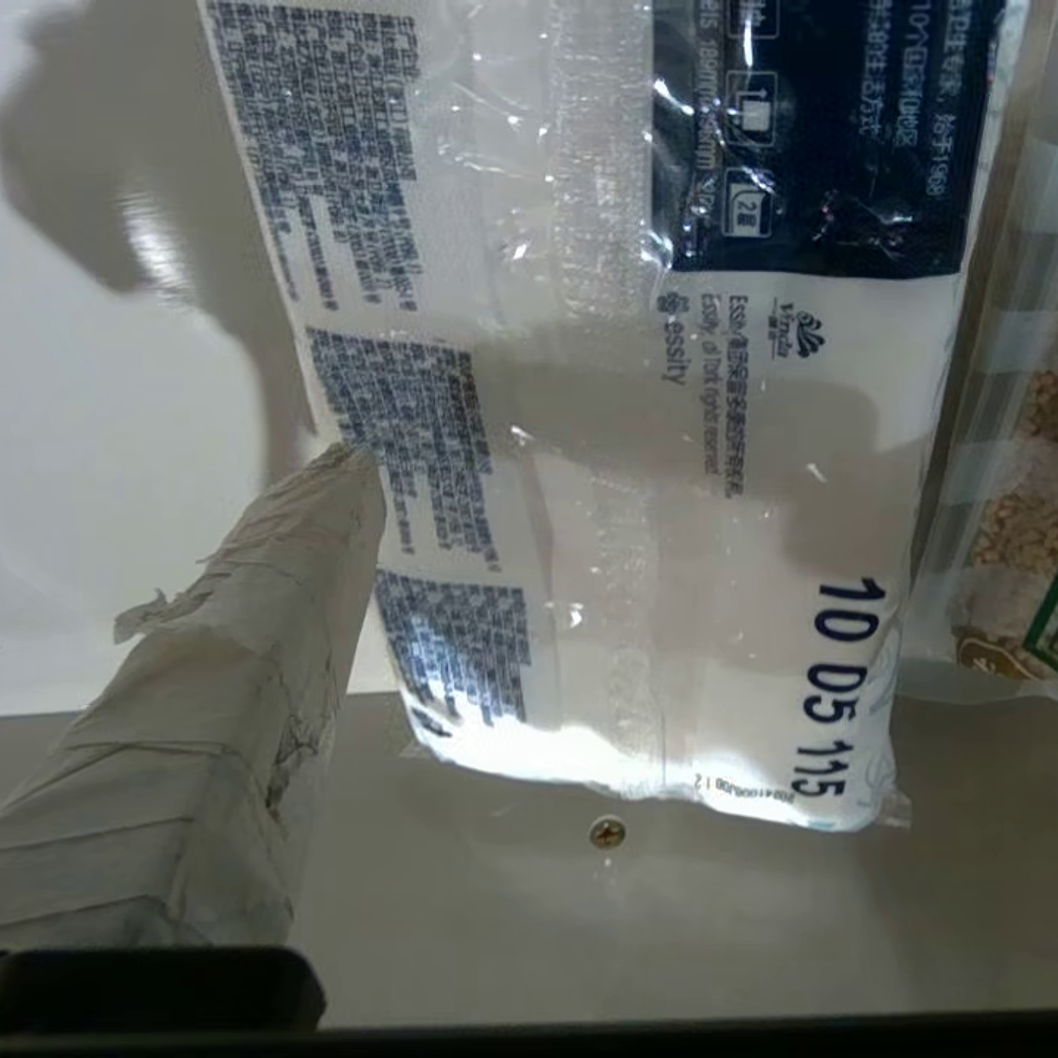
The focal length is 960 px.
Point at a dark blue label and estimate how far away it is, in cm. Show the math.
Location: (819, 93)
Opposite edges: (654, 138), (979, 138)
Apparent span = 979 − 654 = 325 px
Actual span ≈ 3.4 cm
Depth = focal length × actual span ÷ apparent span = 960 × 3.4 ÷ 325 = 10.0 cm
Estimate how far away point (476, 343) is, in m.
0.121
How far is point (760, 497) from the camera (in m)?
0.132
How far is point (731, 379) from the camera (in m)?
0.121
